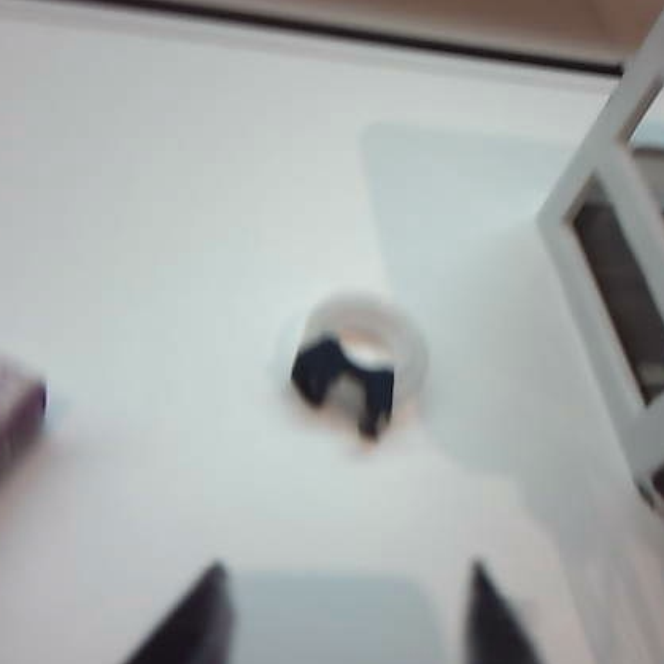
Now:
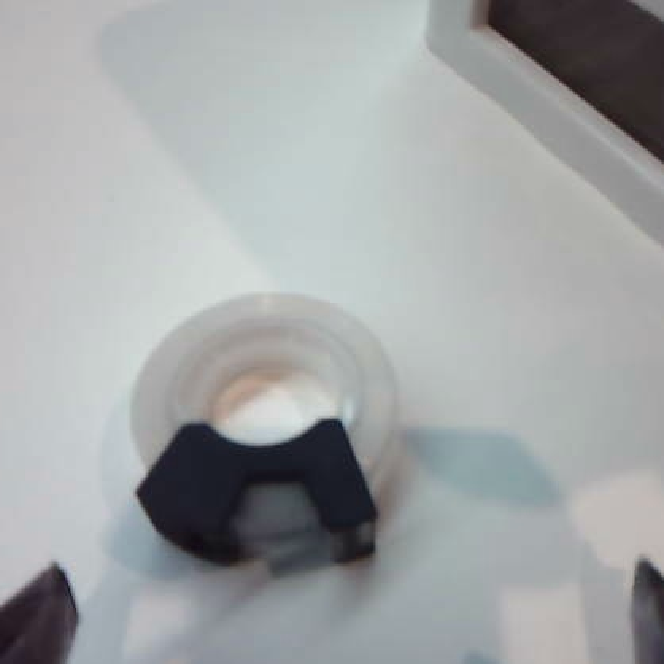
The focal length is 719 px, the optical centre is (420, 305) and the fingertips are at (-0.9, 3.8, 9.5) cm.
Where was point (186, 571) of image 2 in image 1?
[294, 399]
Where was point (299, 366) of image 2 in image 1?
[386, 341]
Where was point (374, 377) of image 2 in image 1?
[418, 360]
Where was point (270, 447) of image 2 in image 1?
[359, 368]
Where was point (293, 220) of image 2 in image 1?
[417, 270]
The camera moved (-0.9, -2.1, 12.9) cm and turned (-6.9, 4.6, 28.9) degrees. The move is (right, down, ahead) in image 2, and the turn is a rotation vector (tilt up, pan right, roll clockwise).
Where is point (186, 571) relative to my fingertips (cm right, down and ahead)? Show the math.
Match in image 1: (294, 399)
Lens distortion: small
Without the rotation = (294, 399) rotated by (6.9, -4.6, -28.9) degrees = (278, 380)
Disparity in y = 380 - 571 = -191 px
Pixels from centre = 380 - 305 = 75 px
Depth = (focal length × move down - pixels from centre × move ahead) / disparity = (719 × (-2.1) - 75 × 12.9) / (-191) = (-1509.9 - 967.5) / (-191) = -2477.4 / (-191) = 13.0 cm
Right of the camera = (x - centre x) × depth / focal length = (186 - 420) × 13.0 / 719 = -4.2 cm
Down from the camera = (y - centre y) × depth / focal length = (571 - 305) × 13.0 / 719 = 4.8 cm
From the fingertips = (right, down, depth) - fingertips = (-4.2, 4.8, 13.0) - (-0.9, 3.8, 9.5) = (-3.3, 1.0, 3.5) cm
Between the fingers? no
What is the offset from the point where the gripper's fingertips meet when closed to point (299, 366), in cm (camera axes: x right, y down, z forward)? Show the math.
Match in image 1: (386, 341)
Lens distortion: small
Without the rotation = (386, 341) rotated by (6.9, -4.6, -28.9) degrees = (331, 284)
Disparity in y = 284 - 366 = -82 px
Pixels from centre = 284 - 305 = -21 px
Depth = (focal length × move down - pixels from centre × move ahead) / disparity = (719 × (-2.1) - (-21) × 12.9) / (-82) = (-1509.9 - (-270.9)) / (-82) = -1239 / (-82) = 15.1 cm
Right of the camera = (x - centre x) × depth / focal length = (299 - 420) × 15.1 / 719 = -2.5 cm
Down from the camera = (y - centre y) × depth / focal length = (366 - 305) × 15.1 / 719 = 1.3 cm
From the fingertips = (right, down, depth) - fingertips = (-2.5, 1.3, 15.1) - (-0.9, 3.8, 9.5) = (-1.6, -2.5, 5.6) cm
Between the fingers? no
